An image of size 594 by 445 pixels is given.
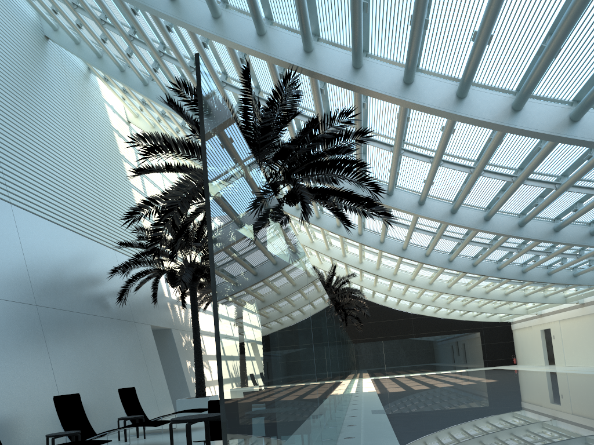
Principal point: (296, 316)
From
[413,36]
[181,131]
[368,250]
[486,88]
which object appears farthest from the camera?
[368,250]

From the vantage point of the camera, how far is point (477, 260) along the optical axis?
1957cm

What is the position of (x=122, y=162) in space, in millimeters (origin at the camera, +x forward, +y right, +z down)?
(20384, -7026, -6213)

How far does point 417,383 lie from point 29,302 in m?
18.7

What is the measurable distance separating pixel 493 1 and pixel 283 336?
5.63 meters

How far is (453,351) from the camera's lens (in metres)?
37.1

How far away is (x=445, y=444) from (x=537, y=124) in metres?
5.59

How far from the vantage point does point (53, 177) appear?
14.3 meters

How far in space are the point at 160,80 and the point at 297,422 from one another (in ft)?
46.8

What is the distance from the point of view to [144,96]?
16.3 m

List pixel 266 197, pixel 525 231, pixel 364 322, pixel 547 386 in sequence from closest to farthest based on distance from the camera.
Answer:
pixel 266 197 < pixel 525 231 < pixel 547 386 < pixel 364 322

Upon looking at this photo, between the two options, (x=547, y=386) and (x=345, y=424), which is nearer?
(x=345, y=424)

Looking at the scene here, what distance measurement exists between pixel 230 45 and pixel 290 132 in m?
3.91

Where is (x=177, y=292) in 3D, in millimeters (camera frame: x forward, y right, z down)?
(21862, -5153, -1022)

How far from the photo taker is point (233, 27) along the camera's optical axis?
9444mm

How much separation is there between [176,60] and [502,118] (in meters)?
8.54

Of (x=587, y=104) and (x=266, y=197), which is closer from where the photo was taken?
(x=266, y=197)

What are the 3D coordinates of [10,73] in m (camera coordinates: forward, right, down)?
(13.80, -7.82, -6.63)

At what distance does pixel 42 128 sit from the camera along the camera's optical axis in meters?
14.6

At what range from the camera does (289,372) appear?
12.5 feet

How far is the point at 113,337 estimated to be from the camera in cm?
1470

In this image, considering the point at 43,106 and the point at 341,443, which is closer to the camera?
the point at 341,443

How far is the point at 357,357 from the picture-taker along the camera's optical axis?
37955 mm
